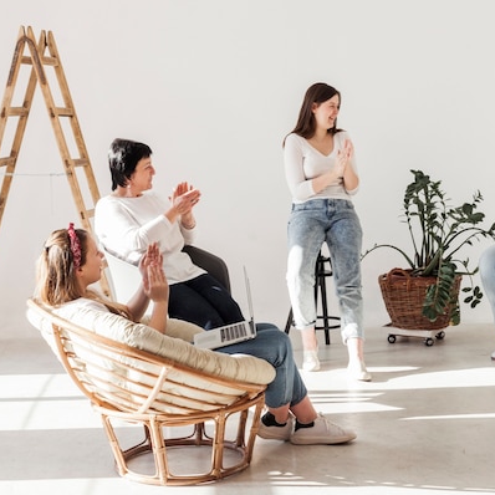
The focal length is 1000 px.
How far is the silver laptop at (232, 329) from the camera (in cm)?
397.7
